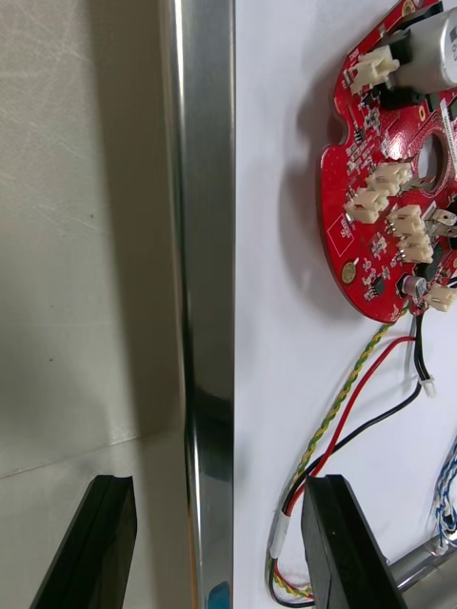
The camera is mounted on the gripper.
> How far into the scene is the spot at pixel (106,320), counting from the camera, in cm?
Approximately 9.8 centimetres.
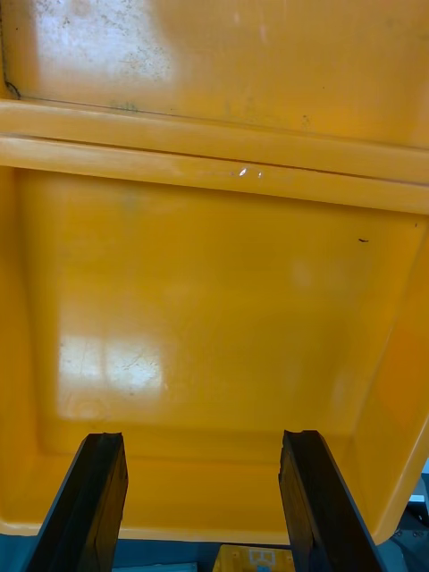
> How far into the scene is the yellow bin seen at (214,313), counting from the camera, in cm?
Approximately 28.7 centimetres.
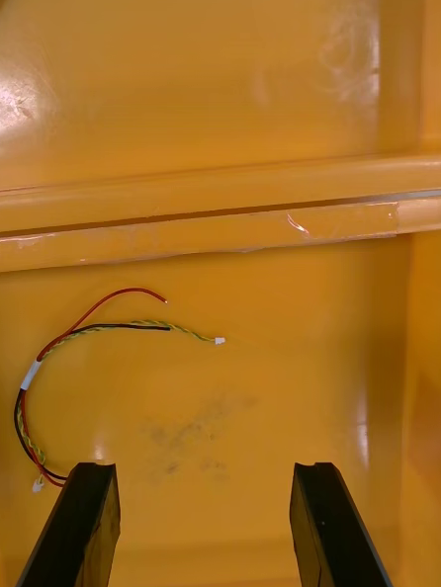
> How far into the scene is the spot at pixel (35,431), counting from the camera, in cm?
Approximately 26.2 centimetres.
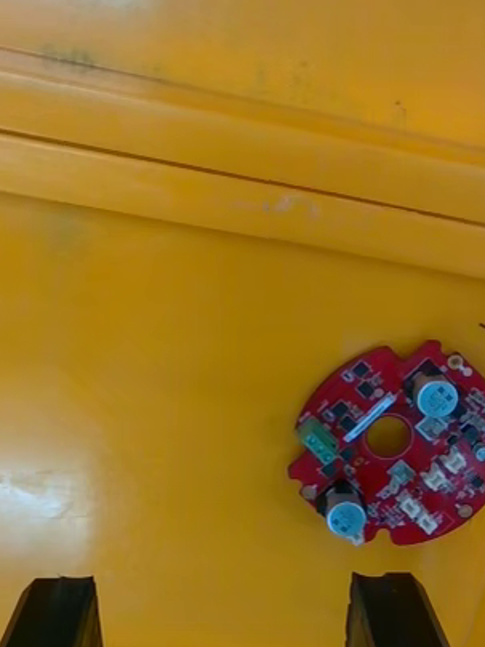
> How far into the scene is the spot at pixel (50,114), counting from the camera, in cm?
Approximately 16.1 centimetres.
